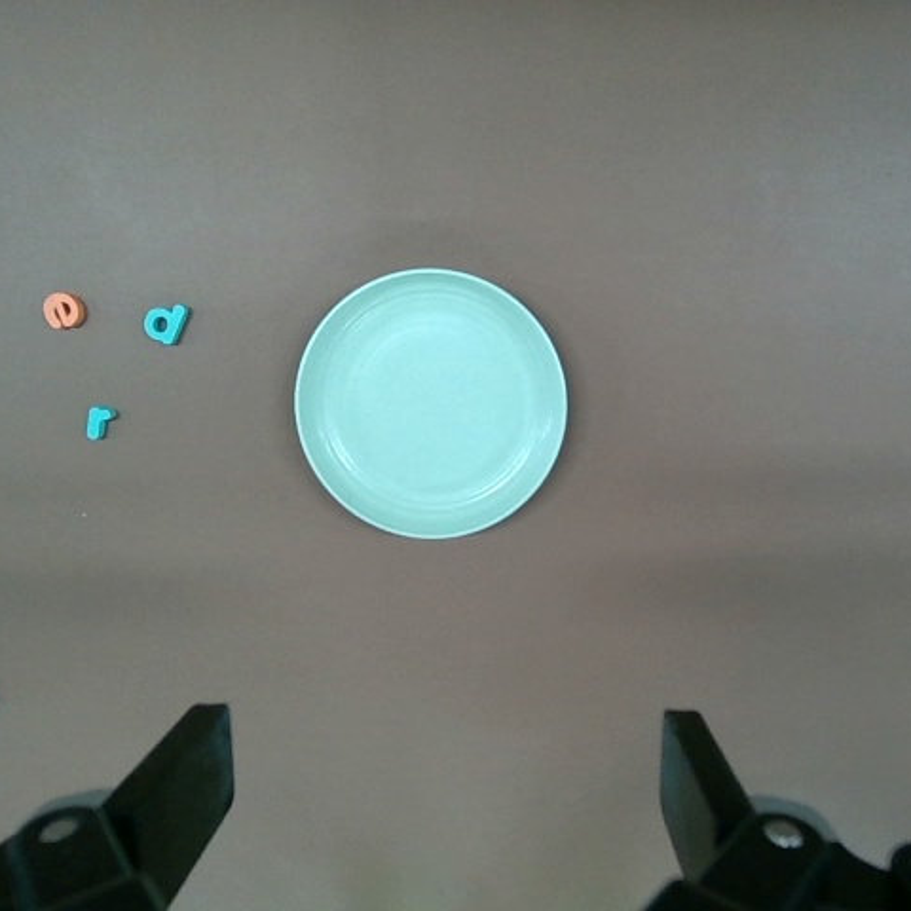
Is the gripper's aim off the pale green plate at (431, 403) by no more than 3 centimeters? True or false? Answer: False
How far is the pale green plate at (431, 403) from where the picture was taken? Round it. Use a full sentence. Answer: The range from the camera to the pale green plate at (431, 403) is 56 centimeters.
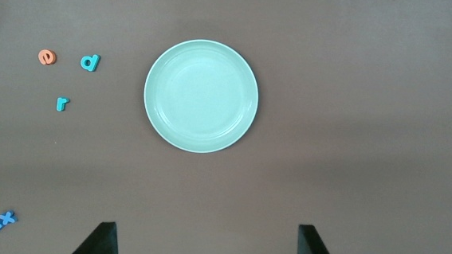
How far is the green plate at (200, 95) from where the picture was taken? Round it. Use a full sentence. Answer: The range from the camera to the green plate at (200, 95) is 56 centimeters.
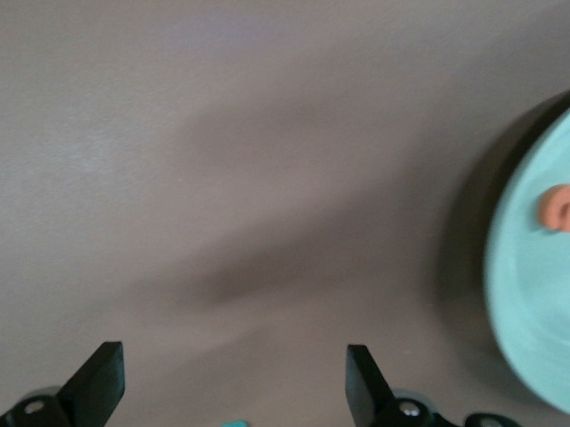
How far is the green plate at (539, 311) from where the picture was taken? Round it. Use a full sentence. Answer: The range from the camera to the green plate at (539, 311) is 21 centimeters.
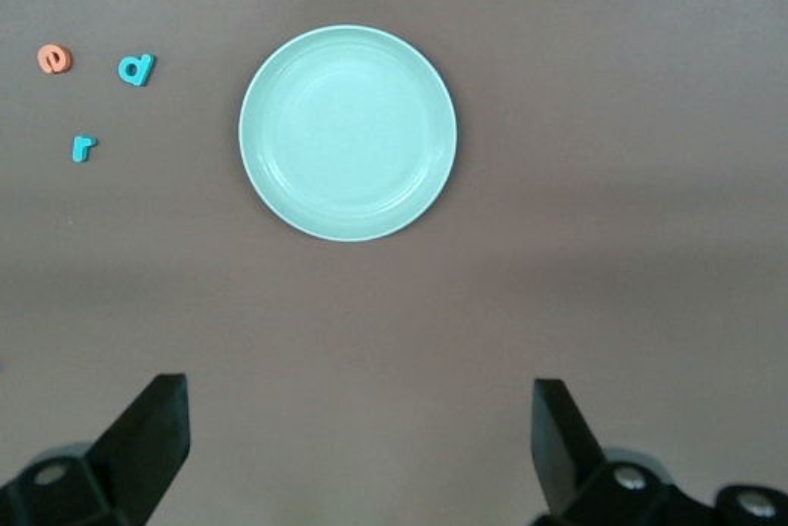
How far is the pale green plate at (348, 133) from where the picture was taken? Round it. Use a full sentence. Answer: The range from the camera to the pale green plate at (348, 133) is 56 centimeters.
